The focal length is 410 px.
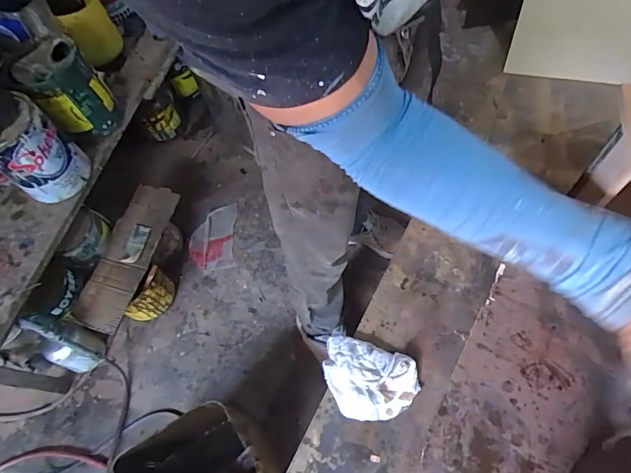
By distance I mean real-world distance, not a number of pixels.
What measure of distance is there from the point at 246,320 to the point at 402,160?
995 millimetres

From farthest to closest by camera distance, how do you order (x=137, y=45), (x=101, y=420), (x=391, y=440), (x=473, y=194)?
(x=137, y=45), (x=101, y=420), (x=391, y=440), (x=473, y=194)

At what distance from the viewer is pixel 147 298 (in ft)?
3.79

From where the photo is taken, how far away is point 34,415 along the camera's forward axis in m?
1.18

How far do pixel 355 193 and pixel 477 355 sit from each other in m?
0.35

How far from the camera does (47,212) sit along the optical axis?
41.67 inches

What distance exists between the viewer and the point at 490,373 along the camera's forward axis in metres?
0.68

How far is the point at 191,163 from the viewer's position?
149.7 centimetres

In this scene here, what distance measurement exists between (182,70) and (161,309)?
881mm

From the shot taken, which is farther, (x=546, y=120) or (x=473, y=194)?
(x=546, y=120)

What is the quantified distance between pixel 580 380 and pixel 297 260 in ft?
1.77

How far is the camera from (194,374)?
1.19 metres

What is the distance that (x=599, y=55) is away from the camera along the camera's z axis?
1342 millimetres

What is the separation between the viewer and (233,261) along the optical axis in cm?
132.4

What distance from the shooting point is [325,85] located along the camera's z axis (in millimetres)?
272

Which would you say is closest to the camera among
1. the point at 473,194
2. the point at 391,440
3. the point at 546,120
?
the point at 473,194

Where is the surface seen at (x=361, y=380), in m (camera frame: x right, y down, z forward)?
(0.080, 0.246, 0.691)

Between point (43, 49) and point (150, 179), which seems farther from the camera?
point (150, 179)

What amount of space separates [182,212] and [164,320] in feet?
1.16

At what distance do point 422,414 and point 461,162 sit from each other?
500 mm

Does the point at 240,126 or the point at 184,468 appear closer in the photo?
the point at 184,468

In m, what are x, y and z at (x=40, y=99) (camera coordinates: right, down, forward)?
(-0.614, -0.305, 0.969)

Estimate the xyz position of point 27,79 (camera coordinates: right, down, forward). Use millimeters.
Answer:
(-664, -362, 1003)
